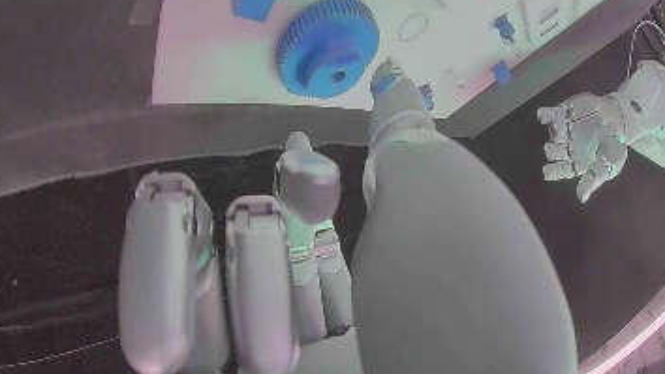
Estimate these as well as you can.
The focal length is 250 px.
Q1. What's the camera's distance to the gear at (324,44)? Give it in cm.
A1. 12.4 centimeters

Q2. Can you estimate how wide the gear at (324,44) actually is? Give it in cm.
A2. 5.8 centimeters

